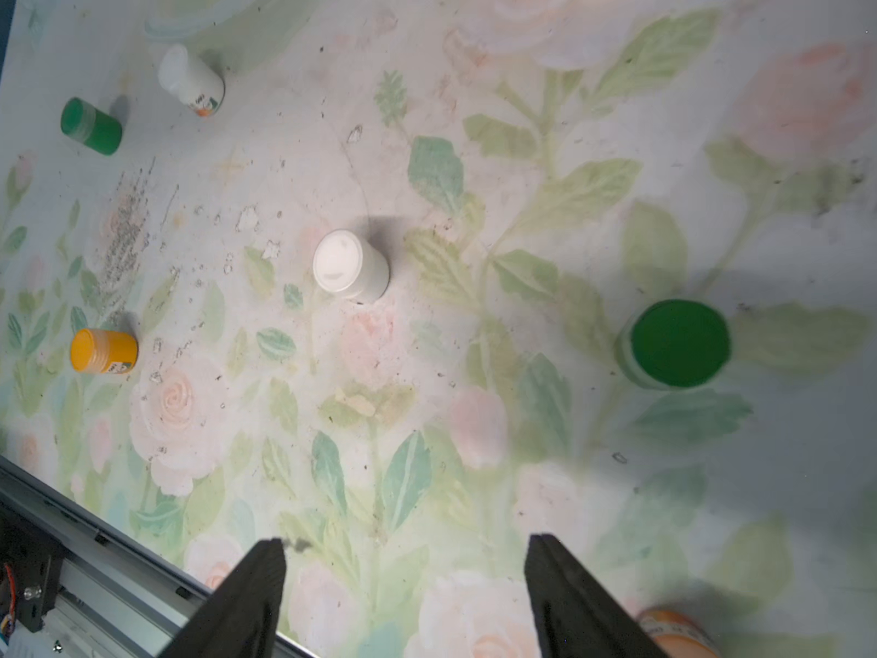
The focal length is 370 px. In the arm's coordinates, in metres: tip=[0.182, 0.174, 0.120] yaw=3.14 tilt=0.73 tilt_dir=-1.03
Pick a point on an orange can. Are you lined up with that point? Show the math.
Orange can: at (679, 631)
Going straight down, the gripper lands at: (485, 475)
Error right in the picture: about 0.076 m
Error up in the picture: about -0.047 m
Picture right, in the arm's axes = (cos(yaw), sin(yaw)) = (cos(3.14), sin(3.14)) = (-1.000, 0.002)
Picture up, in the arm's axes = (-sin(yaw), cos(yaw)) = (-0.002, -1.000)
Move = error right * picture right + error up * picture up = 0.076 * (-1.000, 0.002) + (-0.047) * (-0.002, -1.000) = (-0.076, 0.047) m
Target = tip + move = (0.182, 0.174) + (-0.076, 0.047) = (0.106, 0.221) m
Length of the move = sqrt((-0.076)^2 + 0.047^2) = 0.089 m
Lined up (within 0.02 m)? 0.089 >= 0.02, so no
